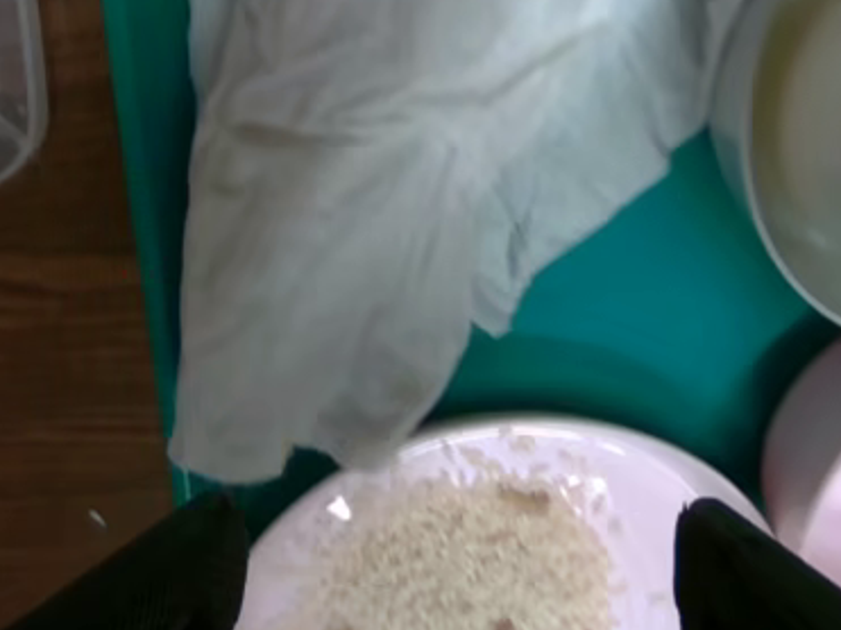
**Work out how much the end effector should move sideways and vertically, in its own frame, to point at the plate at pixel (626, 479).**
right by 5.2 cm and down by 9.1 cm

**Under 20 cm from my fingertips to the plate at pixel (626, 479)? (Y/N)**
Y

